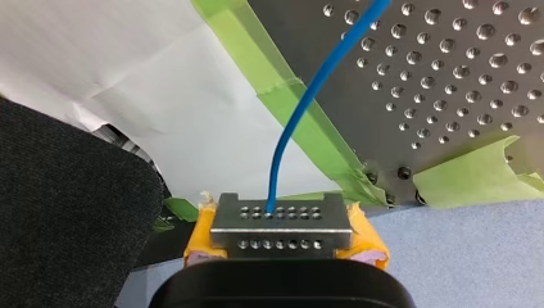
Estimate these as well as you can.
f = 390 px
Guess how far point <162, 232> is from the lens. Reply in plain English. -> From where the picture was taken, point <162, 232> is about 24.2 in away.
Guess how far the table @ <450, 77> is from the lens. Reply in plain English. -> From where the picture was taken, the table @ <450, 77> is about 9.3 in away.
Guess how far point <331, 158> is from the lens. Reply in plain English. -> From where the picture was taken, point <331, 158> is about 13.2 in away.
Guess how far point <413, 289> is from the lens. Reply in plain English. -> From where the picture was taken, point <413, 289> is about 15.8 in away.
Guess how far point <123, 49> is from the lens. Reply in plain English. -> From where the picture was taken, point <123, 49> is about 13.4 in away.
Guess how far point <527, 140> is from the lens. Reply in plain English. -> From where the picture was taken, point <527, 140> is about 9.9 in away.
